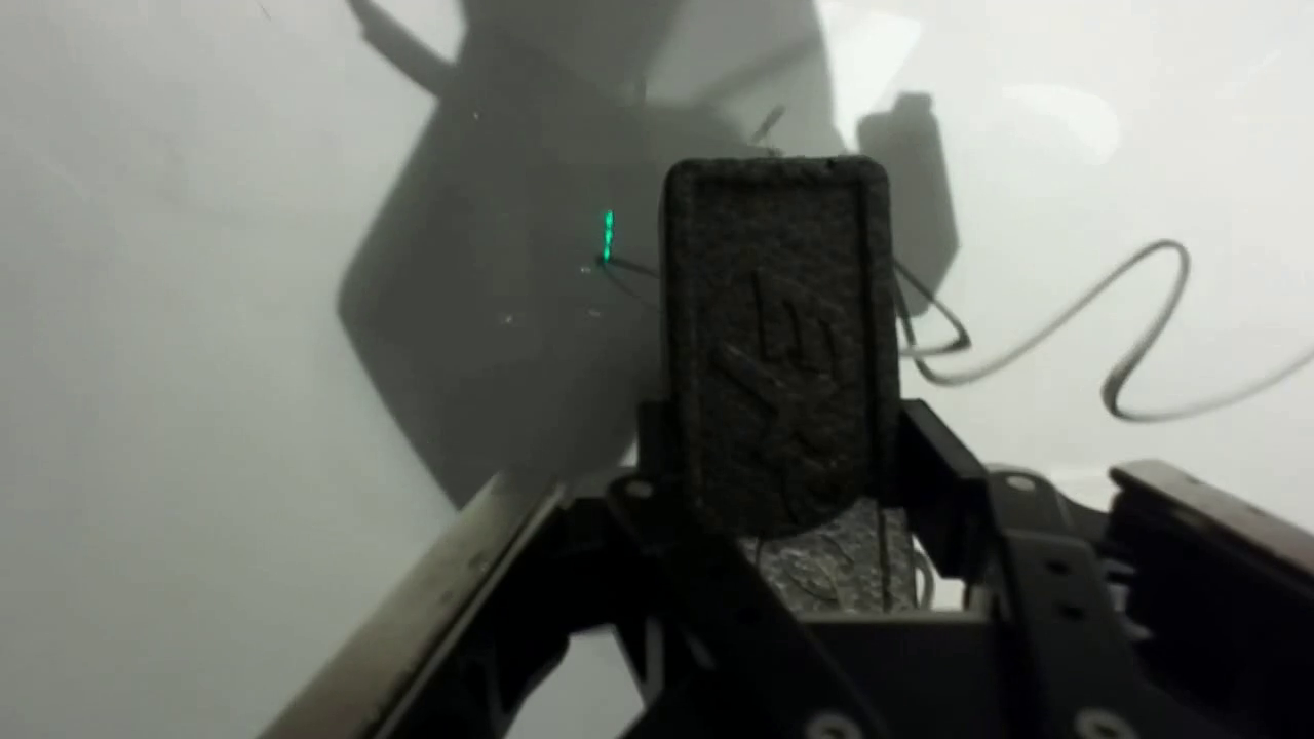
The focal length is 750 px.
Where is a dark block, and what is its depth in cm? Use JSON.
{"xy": [781, 308], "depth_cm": 15.9}
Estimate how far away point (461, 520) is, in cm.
11.3
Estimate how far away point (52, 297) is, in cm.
23.5
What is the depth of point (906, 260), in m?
0.229
